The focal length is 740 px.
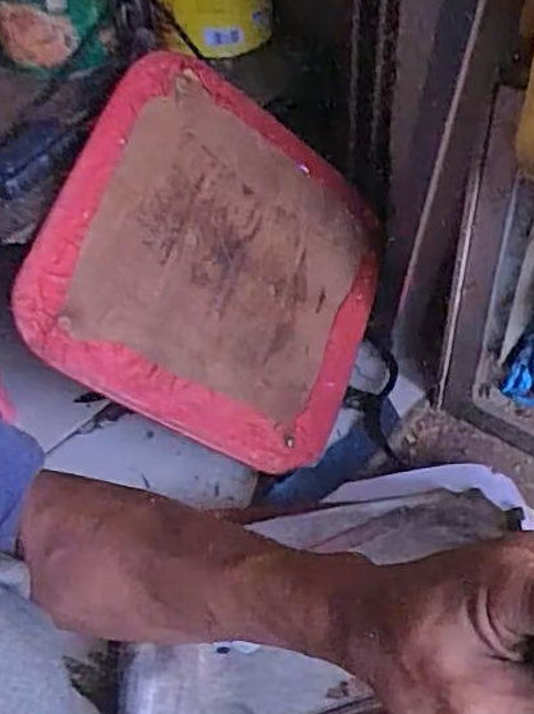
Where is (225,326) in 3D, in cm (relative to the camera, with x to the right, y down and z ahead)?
(-4.1, -2.9, 76.0)

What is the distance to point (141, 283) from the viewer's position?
2.361ft

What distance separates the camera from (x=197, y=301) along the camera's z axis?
74.9cm

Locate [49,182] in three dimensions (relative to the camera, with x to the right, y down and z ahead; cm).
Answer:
(-19.9, -15.8, 71.9)

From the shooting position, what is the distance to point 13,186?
72.7cm

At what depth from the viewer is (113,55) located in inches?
33.82

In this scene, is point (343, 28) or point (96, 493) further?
point (343, 28)

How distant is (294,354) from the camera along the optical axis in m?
0.799

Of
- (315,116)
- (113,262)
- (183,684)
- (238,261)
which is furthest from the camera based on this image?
(315,116)

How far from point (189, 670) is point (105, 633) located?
27.2 cm

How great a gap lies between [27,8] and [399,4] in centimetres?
39.7

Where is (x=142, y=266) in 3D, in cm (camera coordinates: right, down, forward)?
(-11.6, -8.3, 72.2)

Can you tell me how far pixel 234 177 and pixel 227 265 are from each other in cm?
9.5

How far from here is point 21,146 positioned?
760mm

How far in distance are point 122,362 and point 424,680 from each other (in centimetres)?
50.3

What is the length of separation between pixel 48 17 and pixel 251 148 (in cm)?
24.5

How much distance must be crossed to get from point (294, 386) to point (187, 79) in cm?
32.7

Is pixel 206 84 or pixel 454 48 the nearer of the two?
pixel 206 84

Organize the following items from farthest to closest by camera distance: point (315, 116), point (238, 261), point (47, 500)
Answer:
point (315, 116)
point (238, 261)
point (47, 500)

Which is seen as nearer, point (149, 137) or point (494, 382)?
point (149, 137)

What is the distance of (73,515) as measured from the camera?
37.2cm

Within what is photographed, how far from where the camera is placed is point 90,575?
0.360 m

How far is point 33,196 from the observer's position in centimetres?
71.7
